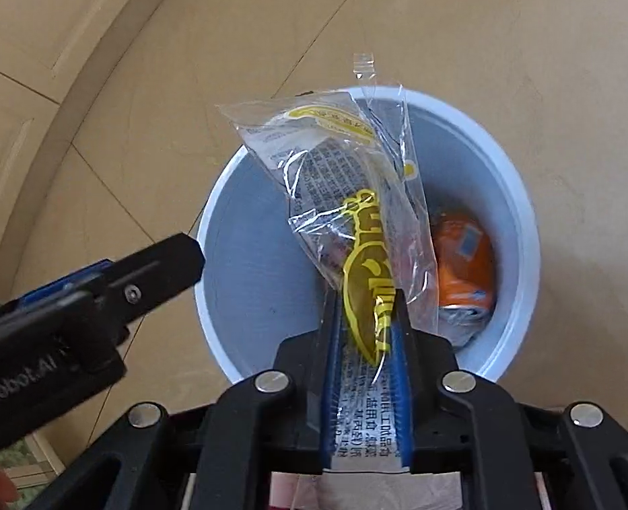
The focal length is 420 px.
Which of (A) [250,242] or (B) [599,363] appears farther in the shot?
(B) [599,363]

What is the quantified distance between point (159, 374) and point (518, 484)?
2.166 ft

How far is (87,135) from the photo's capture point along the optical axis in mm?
803

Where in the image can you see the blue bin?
[515,214]

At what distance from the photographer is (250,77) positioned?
24.95 inches

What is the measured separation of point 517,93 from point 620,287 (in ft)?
0.92

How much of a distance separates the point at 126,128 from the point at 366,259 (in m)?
0.77

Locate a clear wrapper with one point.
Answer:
[347, 214]

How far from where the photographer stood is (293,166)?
0.471ft

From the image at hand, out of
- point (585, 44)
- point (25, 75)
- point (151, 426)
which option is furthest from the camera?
point (25, 75)

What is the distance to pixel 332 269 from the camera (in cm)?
13.0

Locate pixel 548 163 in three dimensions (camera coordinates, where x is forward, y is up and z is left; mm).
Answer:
(438, 106, -282)

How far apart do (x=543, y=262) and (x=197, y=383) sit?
1.655ft

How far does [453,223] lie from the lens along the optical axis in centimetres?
37.1

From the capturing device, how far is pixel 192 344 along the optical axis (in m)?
0.61

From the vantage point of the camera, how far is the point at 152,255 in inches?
4.68

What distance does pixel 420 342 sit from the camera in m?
0.10

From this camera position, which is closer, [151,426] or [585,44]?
[151,426]

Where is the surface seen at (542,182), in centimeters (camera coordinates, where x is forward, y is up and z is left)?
(43.8, 8.1, -27.2)
